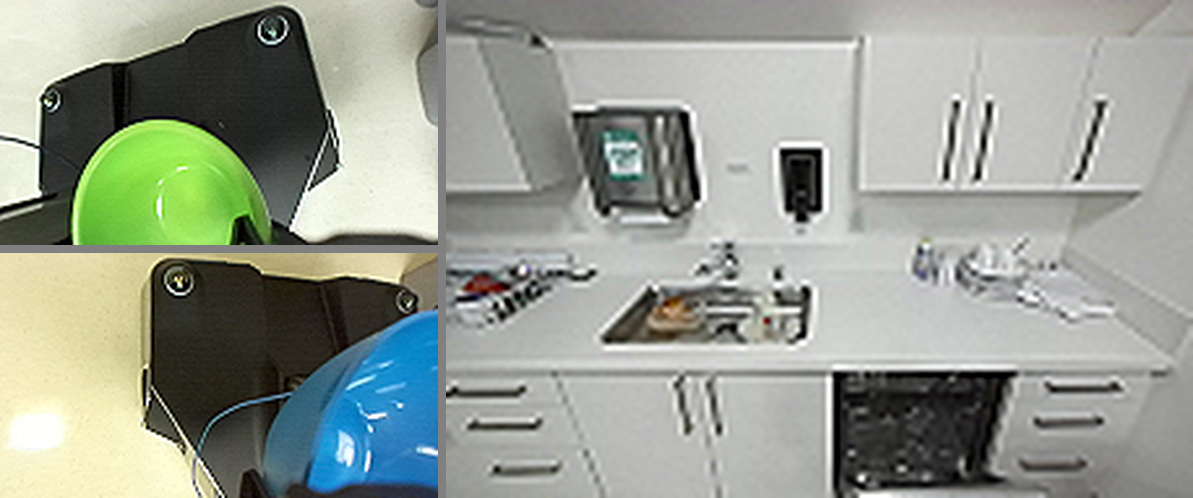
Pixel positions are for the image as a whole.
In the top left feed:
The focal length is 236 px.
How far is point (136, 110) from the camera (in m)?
0.550
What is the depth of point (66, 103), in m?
0.576
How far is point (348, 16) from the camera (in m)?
0.641
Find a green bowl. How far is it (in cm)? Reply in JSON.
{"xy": [170, 188], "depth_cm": 17.1}
